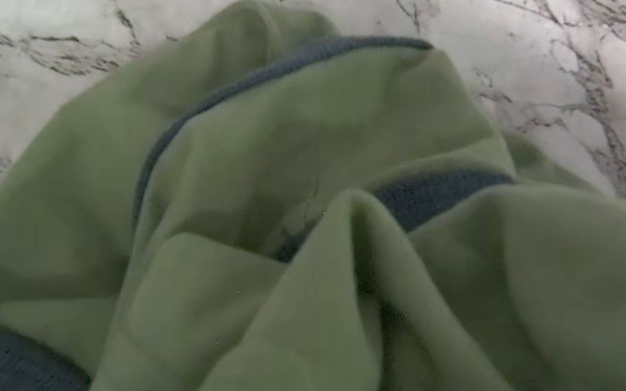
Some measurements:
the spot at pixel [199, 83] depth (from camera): 135 mm
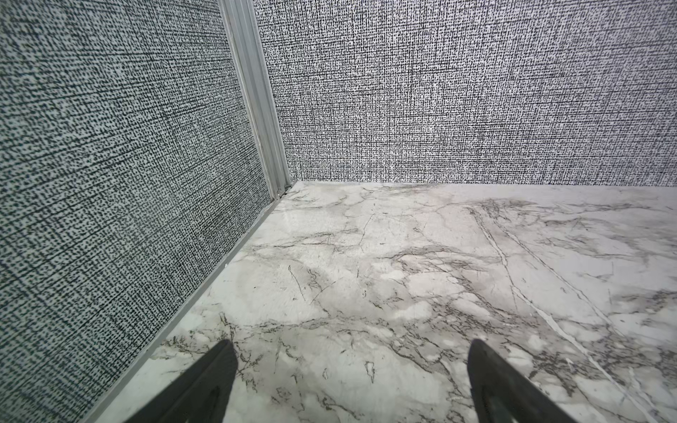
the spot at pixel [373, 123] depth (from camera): 472 mm
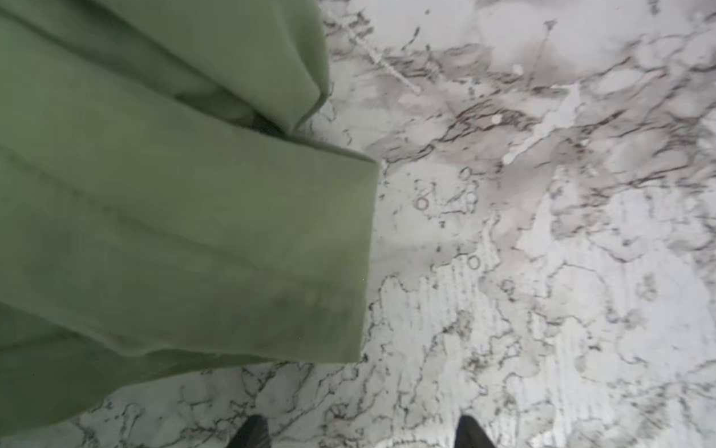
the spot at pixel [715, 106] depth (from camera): 166 mm
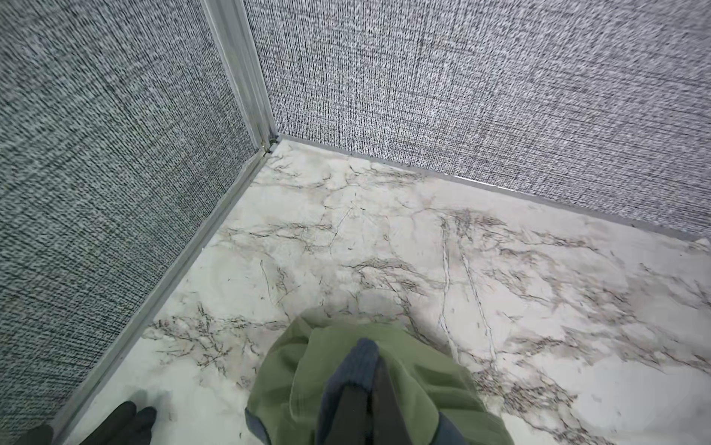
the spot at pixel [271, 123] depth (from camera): 524 mm
